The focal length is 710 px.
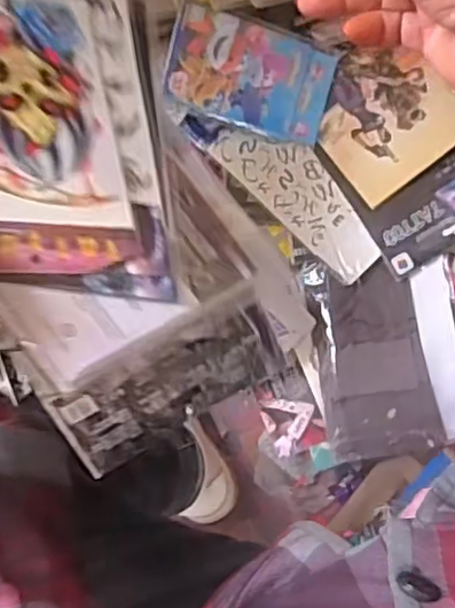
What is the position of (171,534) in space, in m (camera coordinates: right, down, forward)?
(-0.037, 0.153, 0.461)

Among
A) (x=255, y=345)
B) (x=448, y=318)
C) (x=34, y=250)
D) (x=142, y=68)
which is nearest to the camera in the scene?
(x=34, y=250)

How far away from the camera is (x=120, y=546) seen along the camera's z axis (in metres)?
0.441

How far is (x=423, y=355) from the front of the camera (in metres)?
0.740

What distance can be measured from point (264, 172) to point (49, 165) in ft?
1.123

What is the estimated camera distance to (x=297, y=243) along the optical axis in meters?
0.770

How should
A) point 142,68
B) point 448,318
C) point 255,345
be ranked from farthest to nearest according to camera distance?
point 448,318
point 142,68
point 255,345

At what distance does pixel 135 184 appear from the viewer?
51.2cm

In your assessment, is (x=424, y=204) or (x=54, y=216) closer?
(x=54, y=216)

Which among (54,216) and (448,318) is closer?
(54,216)

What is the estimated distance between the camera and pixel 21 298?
43.9cm

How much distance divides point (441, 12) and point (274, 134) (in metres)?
0.504

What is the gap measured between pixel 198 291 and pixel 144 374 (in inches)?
2.91

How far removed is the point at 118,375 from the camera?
447mm

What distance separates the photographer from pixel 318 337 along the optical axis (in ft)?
2.509

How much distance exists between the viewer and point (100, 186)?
1.628 feet

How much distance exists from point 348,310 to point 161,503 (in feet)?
0.920

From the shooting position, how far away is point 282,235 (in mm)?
773

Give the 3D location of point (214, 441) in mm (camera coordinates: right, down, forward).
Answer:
(-14, 158, 806)

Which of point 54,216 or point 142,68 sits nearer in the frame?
point 54,216

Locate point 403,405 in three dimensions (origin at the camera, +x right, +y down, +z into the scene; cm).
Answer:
(18.7, 10.7, 72.9)

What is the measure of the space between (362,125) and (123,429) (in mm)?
484

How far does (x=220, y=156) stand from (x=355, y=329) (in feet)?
0.780
